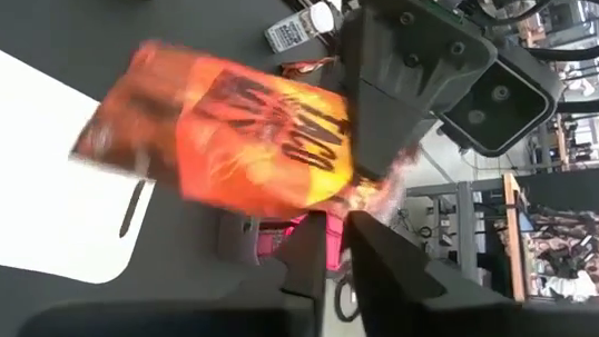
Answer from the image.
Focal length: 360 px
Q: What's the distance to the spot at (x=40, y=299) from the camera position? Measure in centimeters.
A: 32.1 centimeters
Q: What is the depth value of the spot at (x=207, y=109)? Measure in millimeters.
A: 119 millimeters
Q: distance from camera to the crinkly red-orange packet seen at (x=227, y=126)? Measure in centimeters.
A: 11.8 centimeters
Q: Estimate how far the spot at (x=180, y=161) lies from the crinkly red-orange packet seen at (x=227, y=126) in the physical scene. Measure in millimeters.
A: 19 millimeters
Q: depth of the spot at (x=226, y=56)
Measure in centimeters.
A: 52.5 centimeters
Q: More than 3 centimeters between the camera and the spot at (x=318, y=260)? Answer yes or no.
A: yes
